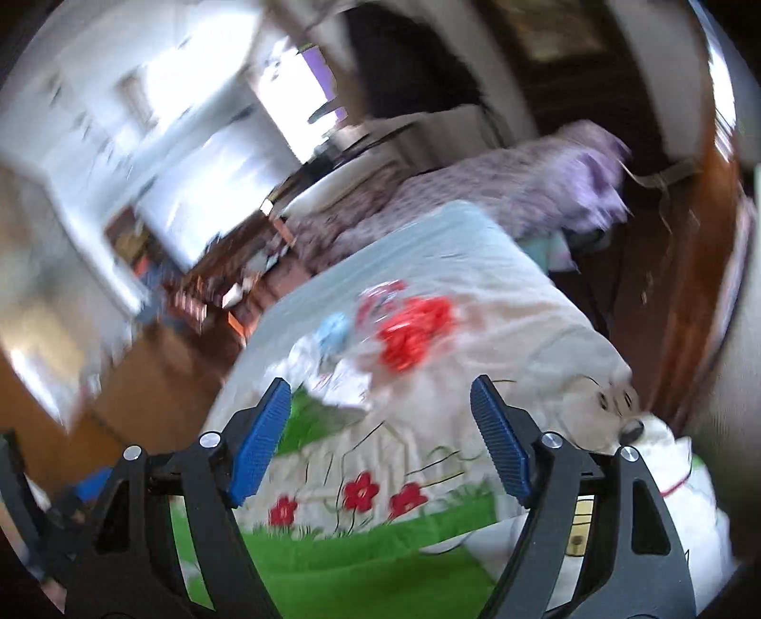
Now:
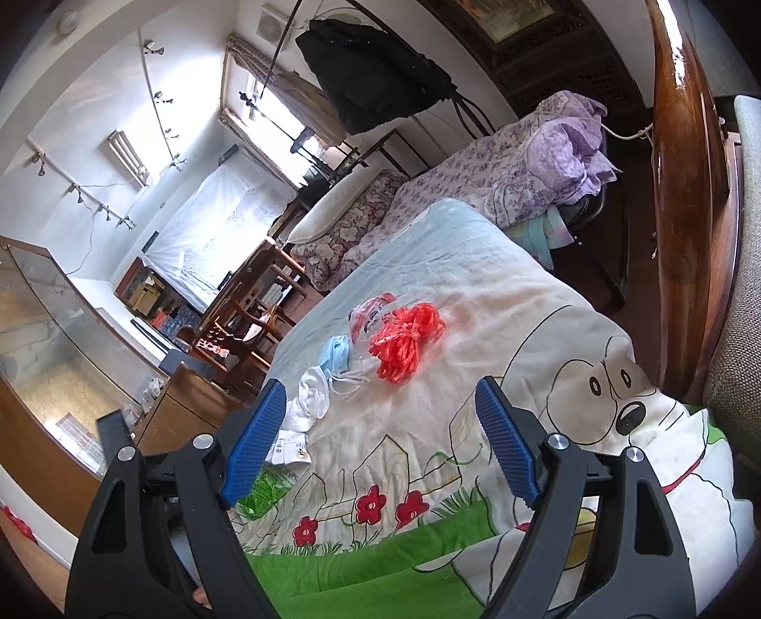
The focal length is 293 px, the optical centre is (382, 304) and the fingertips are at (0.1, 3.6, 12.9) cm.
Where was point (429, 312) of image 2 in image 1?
[444, 307]
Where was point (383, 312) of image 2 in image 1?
[392, 299]
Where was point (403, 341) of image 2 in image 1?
[414, 332]
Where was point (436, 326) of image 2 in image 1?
[445, 322]
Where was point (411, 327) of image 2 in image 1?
[424, 319]
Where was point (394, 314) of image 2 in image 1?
[404, 303]
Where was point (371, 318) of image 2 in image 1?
[380, 303]
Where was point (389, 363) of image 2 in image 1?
[394, 351]
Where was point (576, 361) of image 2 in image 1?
[584, 377]
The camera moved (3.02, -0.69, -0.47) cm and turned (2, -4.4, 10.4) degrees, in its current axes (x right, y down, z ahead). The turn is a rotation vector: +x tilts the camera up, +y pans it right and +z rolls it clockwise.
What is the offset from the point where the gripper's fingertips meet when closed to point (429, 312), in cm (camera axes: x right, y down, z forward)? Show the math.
Same point in image 1: (444, 307)
Lens distortion: small
Corrected for the turn = (444, 307) rotated by (-2, 4.4, -10.4) degrees = (468, 304)
Shift in x = 468 - 429 = 39 px
Pixels from centre = 468 - 382 = 86 px
Depth = (focal length * move right - pixels from centre * move ahead) / shift = (293 * 3.02 - 86 * (-0.47)) / 39 = (884.86 - (-40.42)) / 39 = 925.28 / 39 = 23.7 cm
Right of the camera = (x - centre x) * depth / focal length = (429 - 382) * 23.7 / 293 = 3.8 cm
Down from the camera = (y - centre y) * depth / focal length = (312 - 304) * 23.7 / 293 = 0.6 cm
Offset = (right, down, depth) - fingertips = (3.8, 0.6, 23.7) - (0.1, 3.6, 12.9) = (3.7, -3.0, 10.8) cm
If I closed now, would that point be between the fingertips? no
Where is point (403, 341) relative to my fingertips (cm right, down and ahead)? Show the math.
Same point in image 1: (414, 332)
Lens distortion: small
Corrected for the turn = (414, 332) rotated by (-2, 4.4, -10.4) degrees = (443, 334)
Shift in x = 443 - 403 = 40 px
Pixels from centre = 443 - 382 = 61 px
Depth = (focal length * move right - pixels from centre * move ahead) / shift = (293 * 3.02 - 61 * (-0.47)) / 40 = (884.86 - (-28.67)) / 40 = 913.53 / 40 = 22.8 cm
Right of the camera = (x - centre x) * depth / focal length = (403 - 382) * 22.8 / 293 = 1.6 cm
Down from the camera = (y - centre y) * depth / focal length = (341 - 304) * 22.8 / 293 = 2.9 cm
Offset = (right, down, depth) - fingertips = (1.6, 2.9, 22.8) - (0.1, 3.6, 12.9) = (1.5, -0.7, 9.9) cm
If I closed now, would that point be between the fingertips? no
